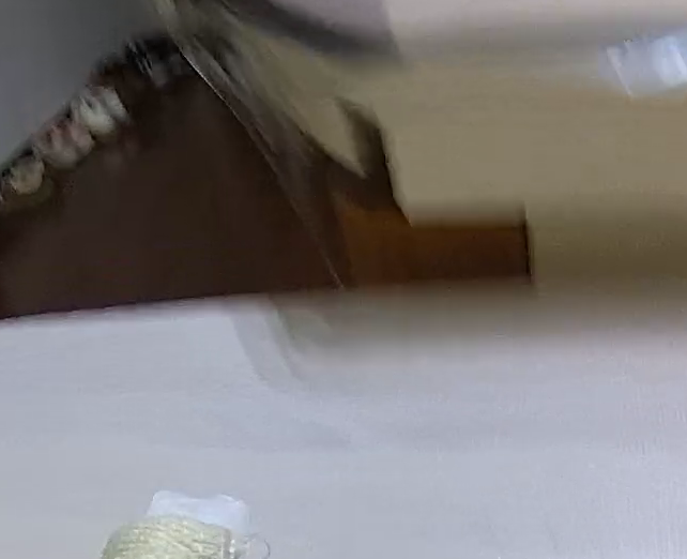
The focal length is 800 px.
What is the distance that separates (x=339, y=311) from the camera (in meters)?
0.292

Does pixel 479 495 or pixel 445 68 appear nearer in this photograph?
pixel 479 495

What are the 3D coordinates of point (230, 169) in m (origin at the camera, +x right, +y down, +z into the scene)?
(-0.292, -0.296, 2.119)

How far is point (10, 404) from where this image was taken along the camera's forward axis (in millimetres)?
285

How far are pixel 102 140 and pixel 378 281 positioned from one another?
2390 millimetres

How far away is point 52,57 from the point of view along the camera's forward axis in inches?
99.52

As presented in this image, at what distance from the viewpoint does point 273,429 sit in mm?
244

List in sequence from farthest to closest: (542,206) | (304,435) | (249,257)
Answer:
(249,257), (542,206), (304,435)

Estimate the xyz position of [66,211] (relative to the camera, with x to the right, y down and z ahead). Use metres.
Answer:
(-0.756, -0.205, 2.129)

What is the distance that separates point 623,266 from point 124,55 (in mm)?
2966

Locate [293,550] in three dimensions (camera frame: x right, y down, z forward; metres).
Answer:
(-0.012, 0.070, 0.200)

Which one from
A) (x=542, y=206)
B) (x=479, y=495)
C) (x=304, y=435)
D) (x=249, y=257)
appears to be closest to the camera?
(x=479, y=495)

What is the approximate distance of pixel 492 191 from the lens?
29.8 centimetres

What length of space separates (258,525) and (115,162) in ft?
7.518

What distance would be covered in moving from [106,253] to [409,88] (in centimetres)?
167.5

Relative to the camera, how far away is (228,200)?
194.5cm

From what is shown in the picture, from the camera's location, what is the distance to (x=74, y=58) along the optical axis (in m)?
2.652

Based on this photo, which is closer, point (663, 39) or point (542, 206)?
point (663, 39)

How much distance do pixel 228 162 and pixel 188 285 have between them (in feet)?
1.958

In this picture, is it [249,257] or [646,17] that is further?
[249,257]

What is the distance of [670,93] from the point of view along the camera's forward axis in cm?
25.9

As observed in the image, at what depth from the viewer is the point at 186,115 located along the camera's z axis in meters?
2.575

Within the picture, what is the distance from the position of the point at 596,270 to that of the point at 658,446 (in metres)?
0.091
